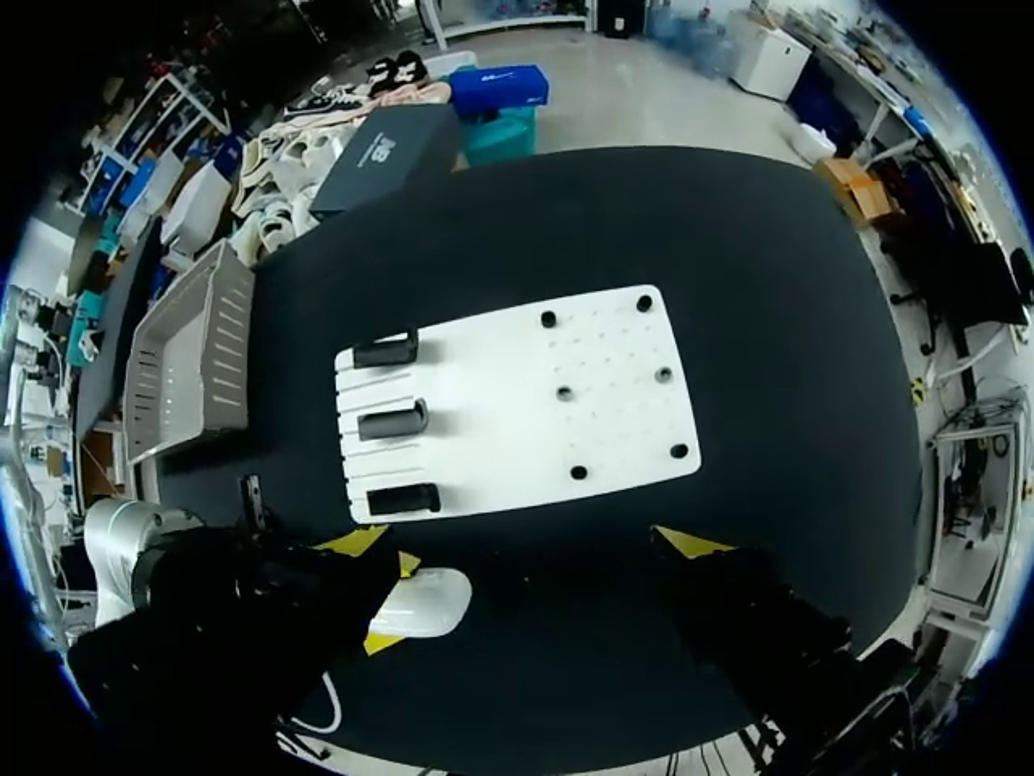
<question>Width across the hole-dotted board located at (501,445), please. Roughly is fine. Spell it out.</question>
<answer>one hundred fifty-seven millimetres</answer>
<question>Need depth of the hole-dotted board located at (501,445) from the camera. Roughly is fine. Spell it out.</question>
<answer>two hundred sixty millimetres</answer>
